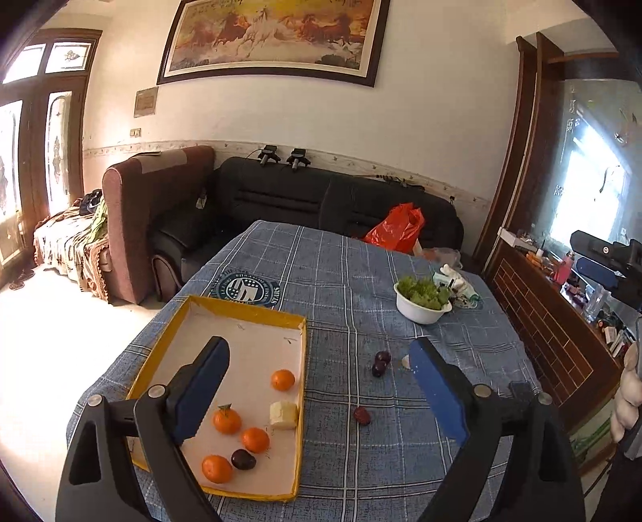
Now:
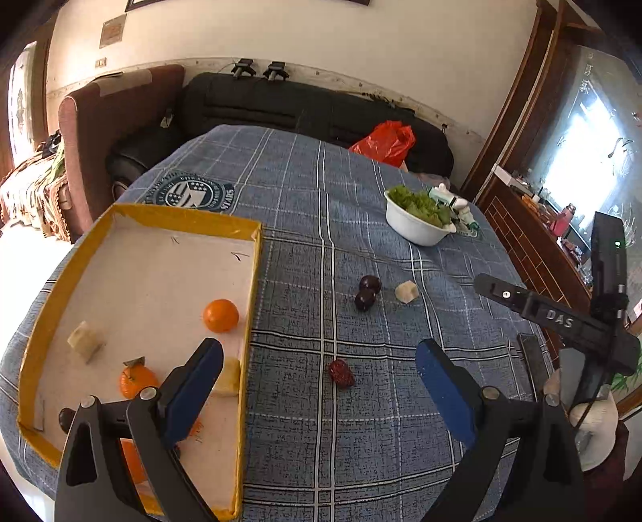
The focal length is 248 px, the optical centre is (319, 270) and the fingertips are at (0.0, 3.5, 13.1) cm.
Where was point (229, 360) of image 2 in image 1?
[291, 404]
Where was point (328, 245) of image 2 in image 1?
[353, 331]
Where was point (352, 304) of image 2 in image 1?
[370, 372]
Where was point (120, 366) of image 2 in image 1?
[215, 408]
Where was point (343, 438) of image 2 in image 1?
[363, 456]
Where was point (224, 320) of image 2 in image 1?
[285, 383]
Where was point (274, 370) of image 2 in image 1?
[318, 414]
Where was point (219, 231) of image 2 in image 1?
[274, 322]
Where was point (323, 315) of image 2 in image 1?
[350, 379]
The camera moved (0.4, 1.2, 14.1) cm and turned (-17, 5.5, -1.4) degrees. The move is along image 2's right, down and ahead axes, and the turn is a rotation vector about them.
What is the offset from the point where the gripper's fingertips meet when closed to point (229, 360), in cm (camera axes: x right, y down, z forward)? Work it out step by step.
Same point in image 1: (291, 404)
Lens distortion: too large to triangulate
Estimated depth ≈ 18.3 cm
Right of the camera ≈ -7.4 cm
Down from the camera ≈ 7.4 cm
Offset = (right, down, depth) - fingertips = (-7.4, 7.4, 18.3) - (0.0, 3.5, 13.1) = (-7.4, 3.9, 5.2) cm
Is that point where the fingertips would close? no
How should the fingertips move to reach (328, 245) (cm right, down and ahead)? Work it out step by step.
Same point in image 1: (353, 331)
Lens distortion: too large to triangulate
Estimated depth ≈ 34.7 cm
Right of the camera = (x - centre x) * depth / focal length = (328 - 319) * 34.7 / 248 = 1.3 cm
Down from the camera = (y - centre y) * depth / focal length = (245 - 270) * 34.7 / 248 = -3.5 cm
Offset = (right, down, depth) - fingertips = (1.3, -3.5, 34.7) - (0.0, 3.5, 13.1) = (1.3, -7.0, 21.6) cm
Is that point where the fingertips would close? no
